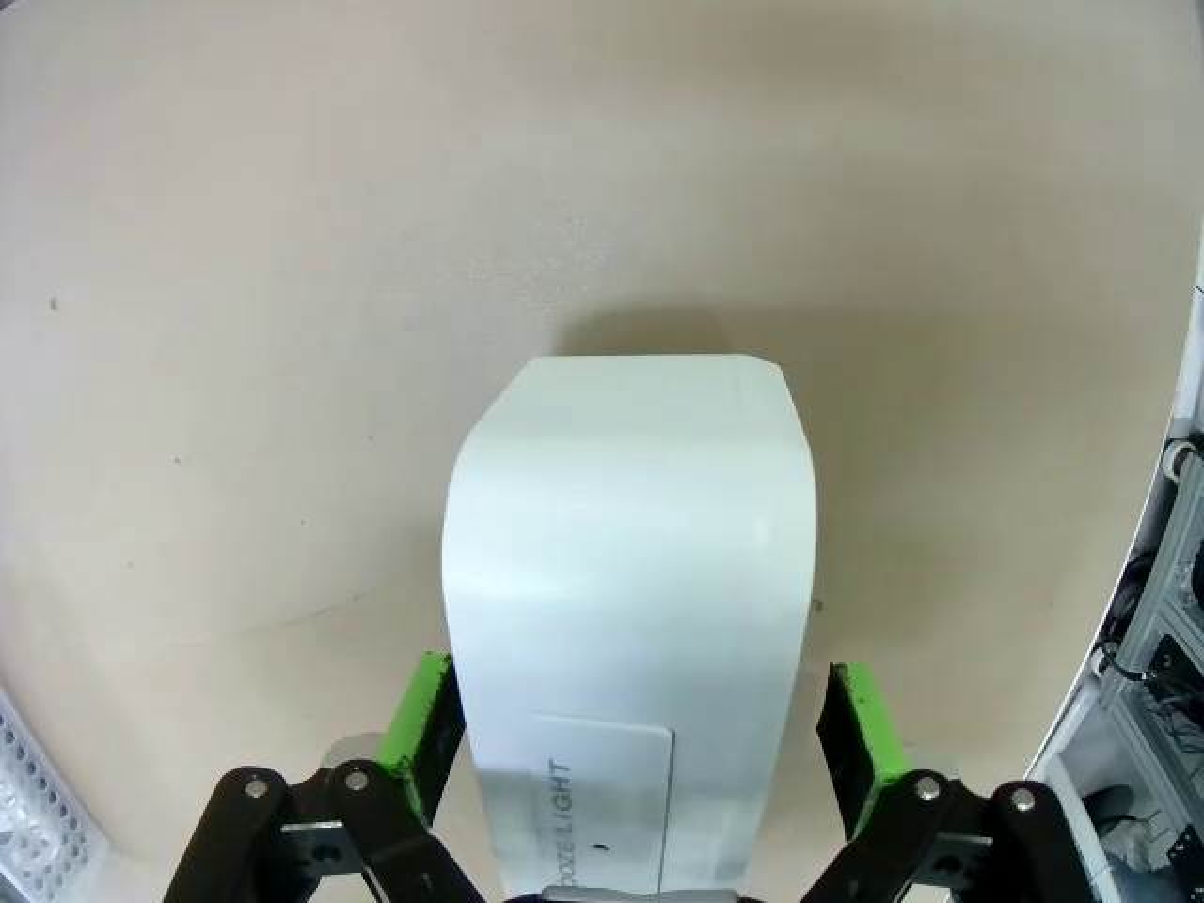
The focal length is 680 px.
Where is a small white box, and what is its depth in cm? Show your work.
Position in the image: (631, 567)
Edges: (446, 624), (806, 624)
Apparent size = 806 - 446 = 360 px
True size ≈ 5.1 cm
Depth = focal length * true size / apparent size = 680 * 5.1 / 360 = 9.6 cm
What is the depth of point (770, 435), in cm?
9.4
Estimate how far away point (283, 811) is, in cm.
9.5
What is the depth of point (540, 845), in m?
0.11
